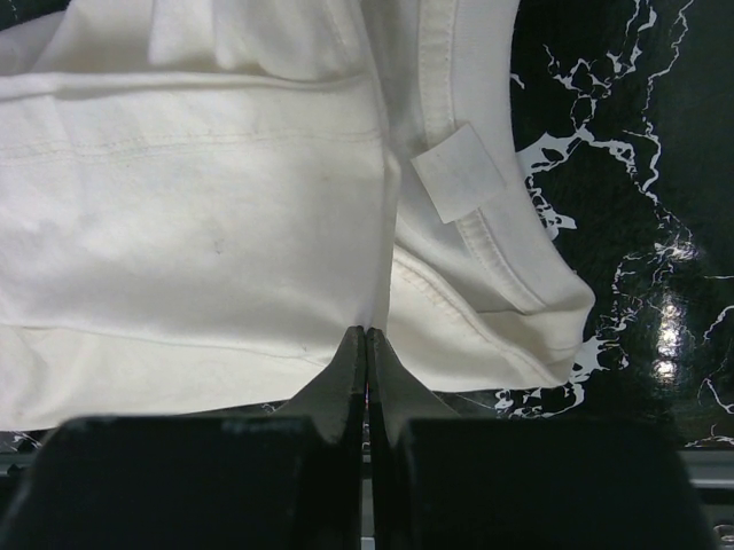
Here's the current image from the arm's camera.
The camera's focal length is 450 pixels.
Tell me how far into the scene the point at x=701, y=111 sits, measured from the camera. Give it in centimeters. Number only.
14.3
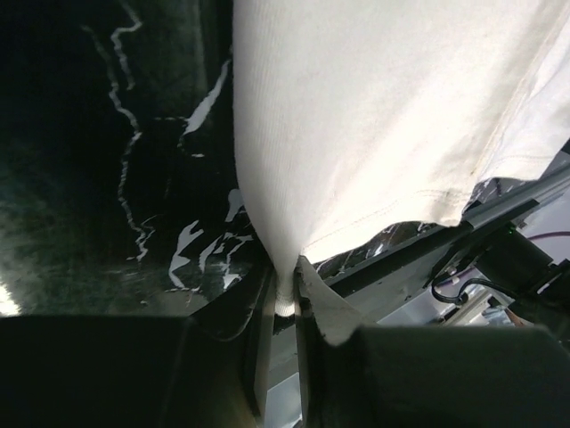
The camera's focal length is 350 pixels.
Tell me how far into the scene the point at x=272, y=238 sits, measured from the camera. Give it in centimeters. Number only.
12.6
